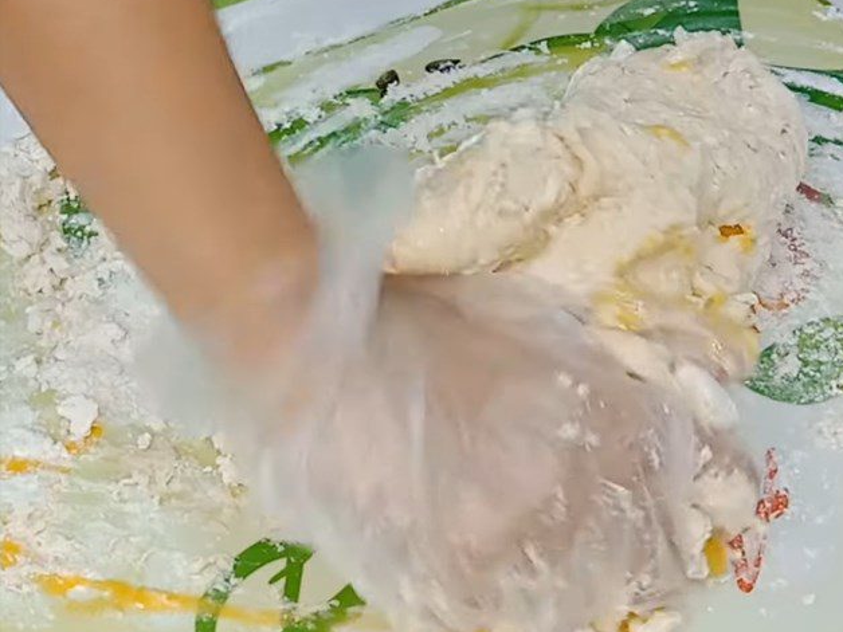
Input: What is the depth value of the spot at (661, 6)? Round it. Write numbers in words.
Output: ninety-five centimetres
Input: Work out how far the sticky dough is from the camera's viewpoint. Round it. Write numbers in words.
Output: seventy-nine centimetres
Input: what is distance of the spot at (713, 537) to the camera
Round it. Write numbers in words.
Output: seventy-five centimetres
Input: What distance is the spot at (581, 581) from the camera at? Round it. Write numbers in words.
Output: seventy-one centimetres
